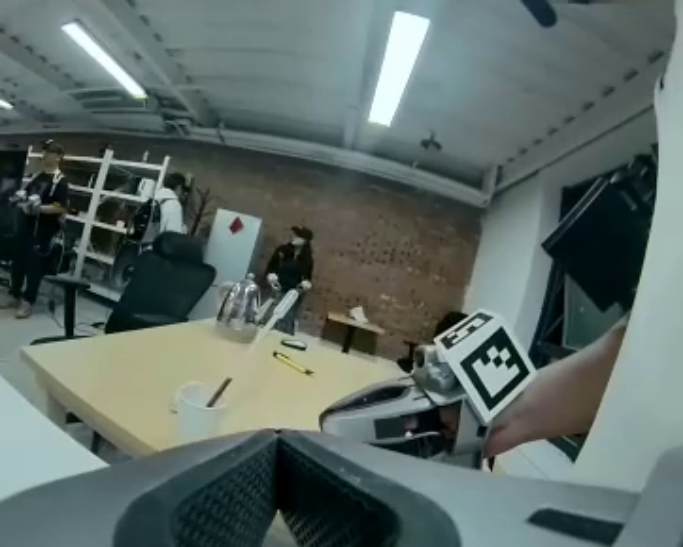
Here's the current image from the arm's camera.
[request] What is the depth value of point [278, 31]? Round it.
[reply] 1.95 m
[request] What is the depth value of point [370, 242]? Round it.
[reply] 3.68 m
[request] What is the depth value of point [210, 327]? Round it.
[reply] 0.95 m
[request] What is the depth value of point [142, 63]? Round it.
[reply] 2.26 m
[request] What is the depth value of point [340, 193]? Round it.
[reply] 3.70 m
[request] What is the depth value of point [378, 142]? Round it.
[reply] 3.54 m
